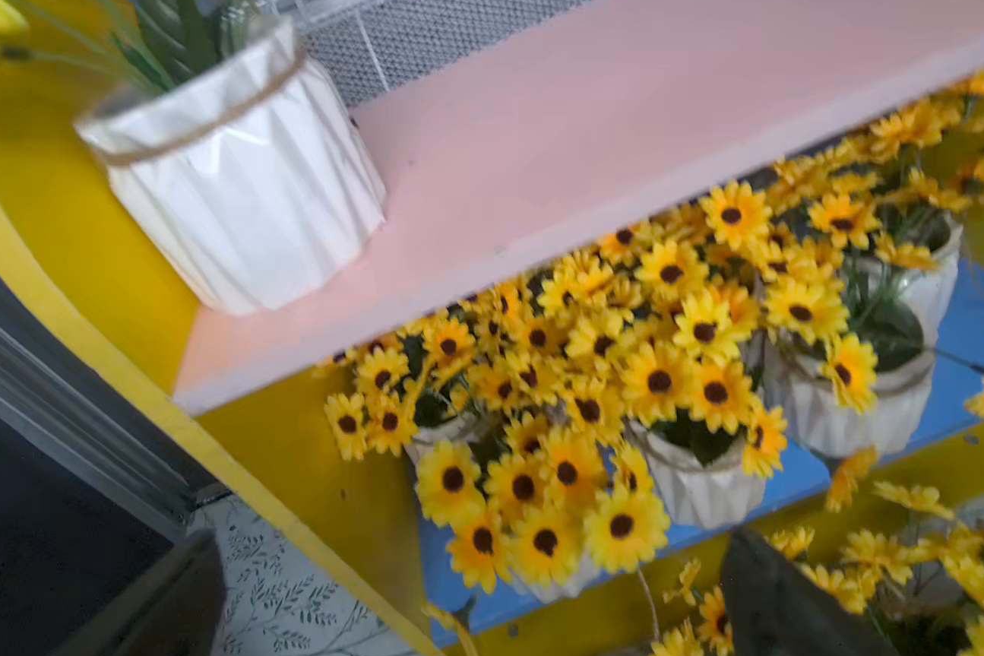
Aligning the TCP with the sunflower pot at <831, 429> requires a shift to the right.
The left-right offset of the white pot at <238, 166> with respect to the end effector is 77 millimetres to the left.
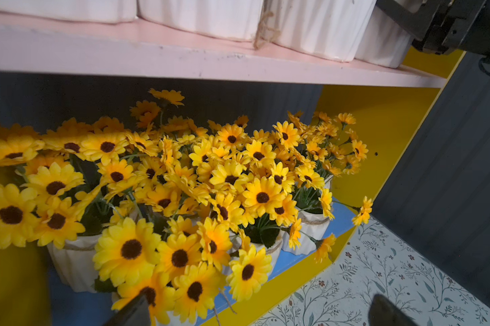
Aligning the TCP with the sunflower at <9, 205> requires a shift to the left.
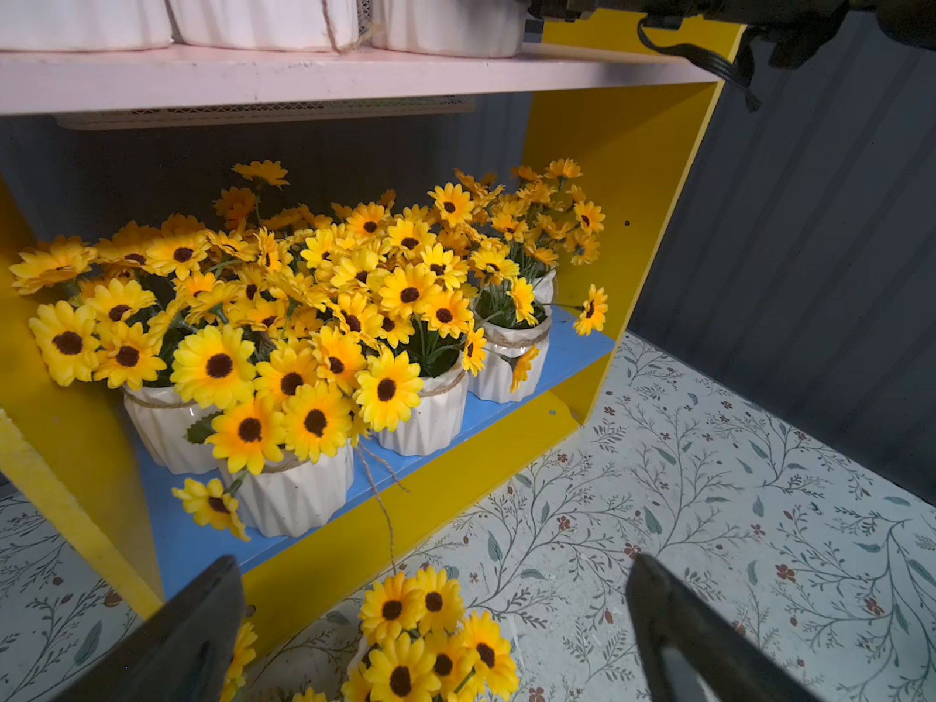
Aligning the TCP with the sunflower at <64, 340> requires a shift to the left.
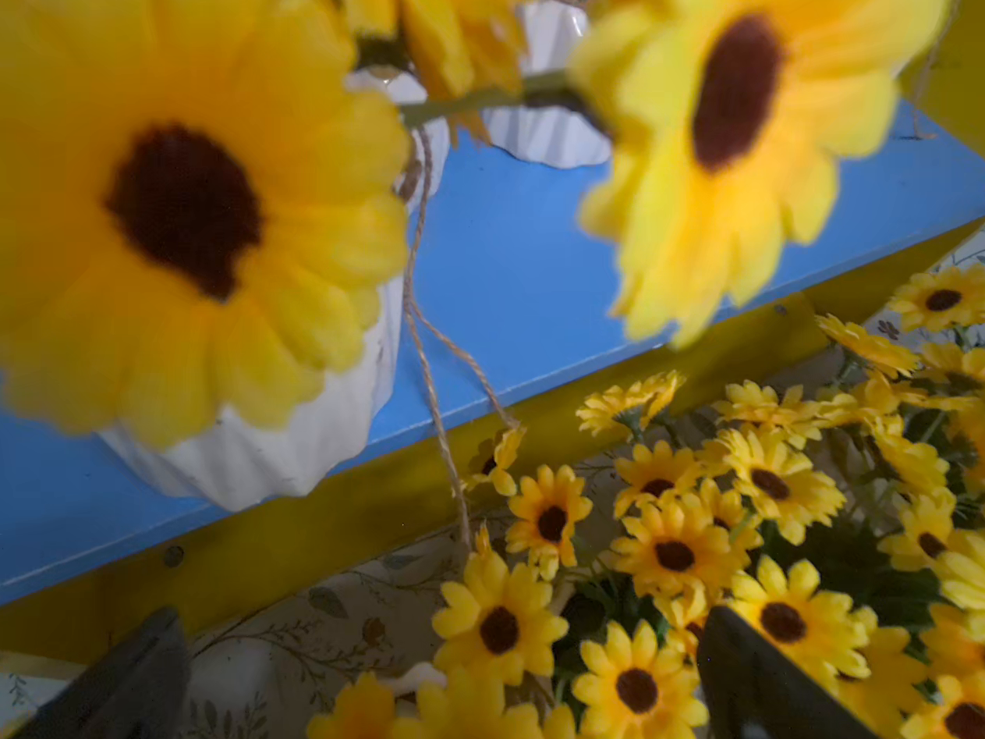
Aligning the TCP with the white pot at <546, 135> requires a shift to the right.
